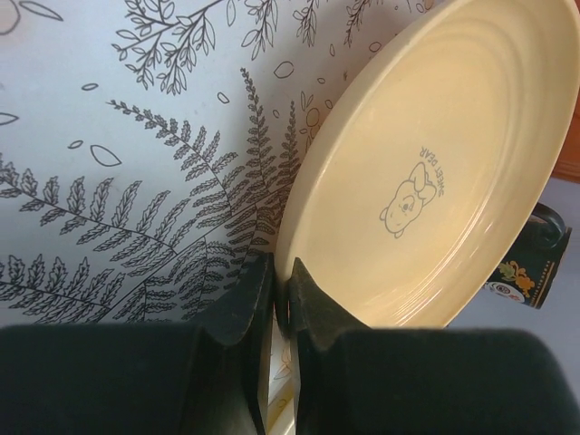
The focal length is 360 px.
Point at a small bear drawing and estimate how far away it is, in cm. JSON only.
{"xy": [415, 192], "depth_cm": 18.4}
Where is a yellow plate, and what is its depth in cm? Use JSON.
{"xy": [423, 174], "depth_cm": 18.0}
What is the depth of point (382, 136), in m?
0.15
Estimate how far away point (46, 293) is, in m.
0.09
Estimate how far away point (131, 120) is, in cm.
8.9
